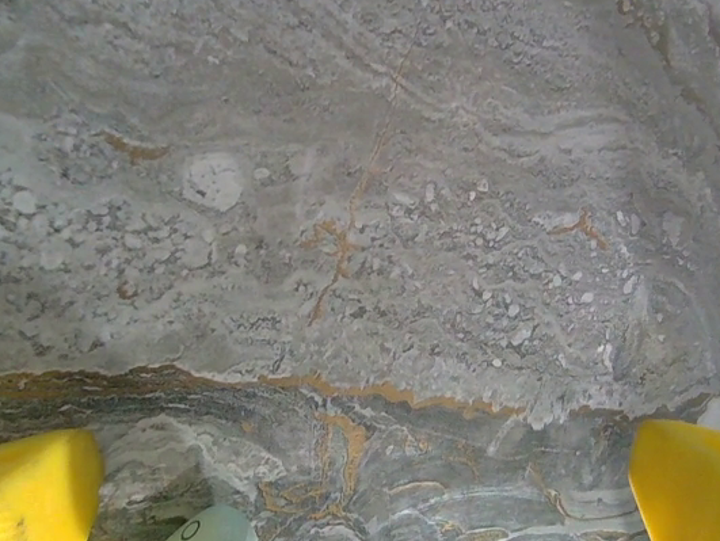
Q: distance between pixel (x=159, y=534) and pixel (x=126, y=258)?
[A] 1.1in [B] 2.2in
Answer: [B] 2.2in
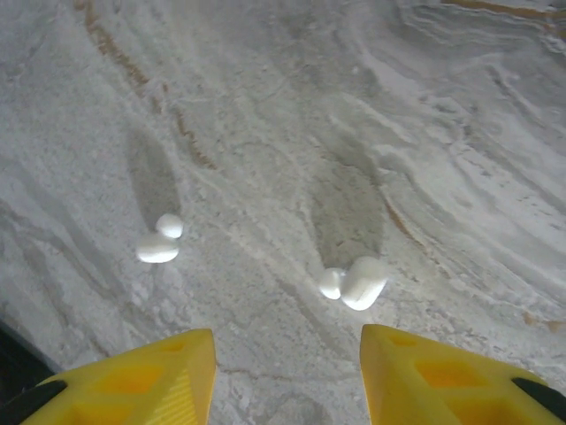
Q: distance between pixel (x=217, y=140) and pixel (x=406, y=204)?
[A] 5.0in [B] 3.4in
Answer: [B] 3.4in
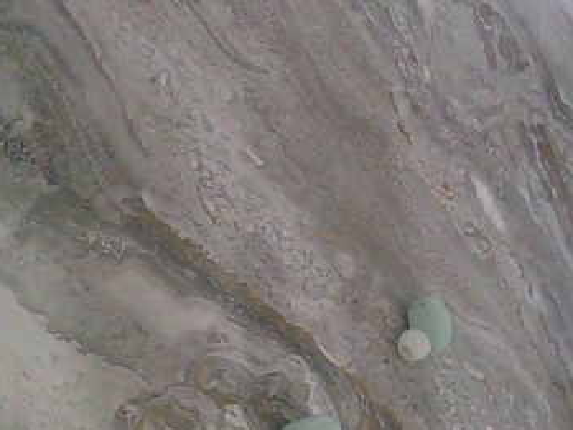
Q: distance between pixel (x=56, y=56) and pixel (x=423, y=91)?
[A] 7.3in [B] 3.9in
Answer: [A] 7.3in
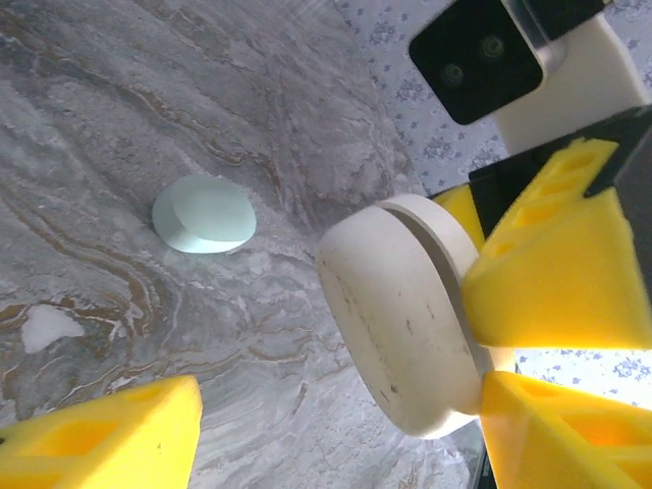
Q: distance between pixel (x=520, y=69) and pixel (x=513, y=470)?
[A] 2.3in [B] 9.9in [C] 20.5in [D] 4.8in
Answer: [D] 4.8in
